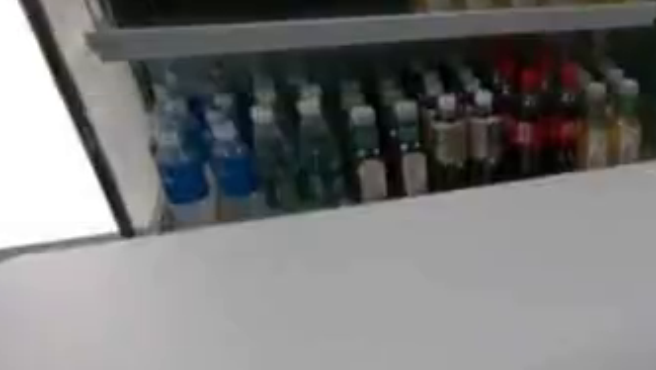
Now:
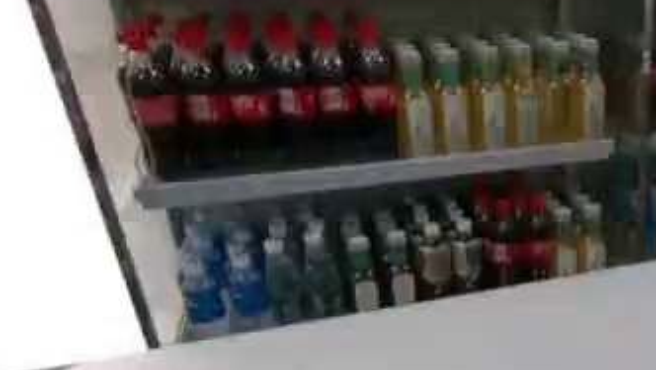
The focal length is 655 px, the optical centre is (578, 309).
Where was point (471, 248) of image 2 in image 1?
[491, 126]
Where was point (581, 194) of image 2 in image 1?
[616, 68]
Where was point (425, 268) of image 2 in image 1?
[439, 147]
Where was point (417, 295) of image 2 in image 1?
[430, 180]
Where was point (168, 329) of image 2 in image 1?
[142, 211]
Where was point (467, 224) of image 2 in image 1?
[486, 97]
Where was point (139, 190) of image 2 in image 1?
[92, 37]
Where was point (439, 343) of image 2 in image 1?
[520, 246]
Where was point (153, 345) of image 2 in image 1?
[124, 228]
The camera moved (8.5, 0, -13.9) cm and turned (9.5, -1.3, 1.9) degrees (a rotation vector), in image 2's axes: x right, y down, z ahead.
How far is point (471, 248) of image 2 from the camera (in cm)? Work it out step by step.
Same point in image 1: (491, 126)
Lens distortion: small
With the camera's turn undone = (491, 126) rotated by (-9.5, 1.3, -1.9) degrees = (505, 242)
Parallax in x = 505 − 471 = 34 px
Pixels from centre = 505 − 578 = -73 px
Depth = (focal length × move right − pixels from centre × move ahead) ÷ parallax = (655 × 8.5 − (-73) × (-13.9)) ÷ 34 = (5567.5 − 1014.7) ÷ 34 = 4552.8 ÷ 34 = 133.9 cm
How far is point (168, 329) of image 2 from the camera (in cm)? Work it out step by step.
Same point in image 1: (142, 211)
Lens distortion: small
With the camera's turn undone = (142, 211) rotated by (-9.5, 1.3, -1.9) degrees = (166, 335)
Parallax in y = 335 − 329 = 6 px, too small to triangulate
Depth by eye ≈ 124.3 cm
